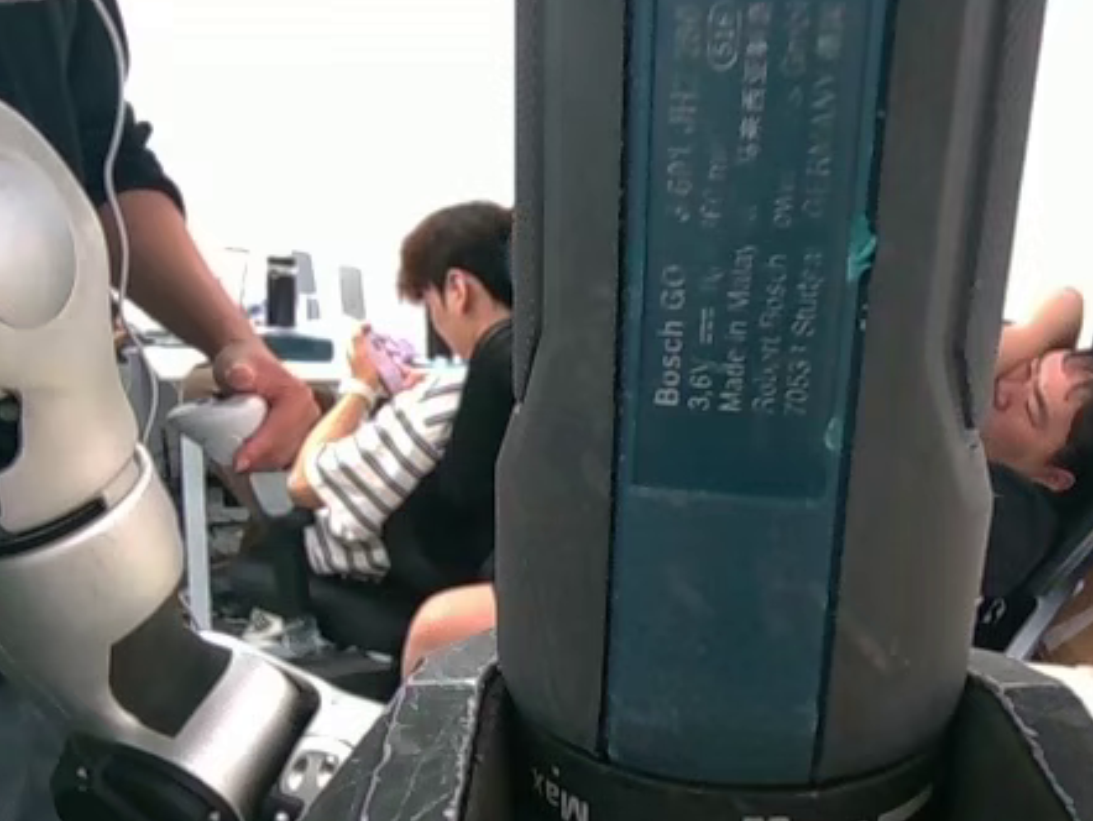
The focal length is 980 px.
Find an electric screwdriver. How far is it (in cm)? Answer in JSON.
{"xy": [772, 149], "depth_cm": 5.9}
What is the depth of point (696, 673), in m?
0.068
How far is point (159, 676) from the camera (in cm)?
29.5
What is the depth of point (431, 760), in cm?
6.8
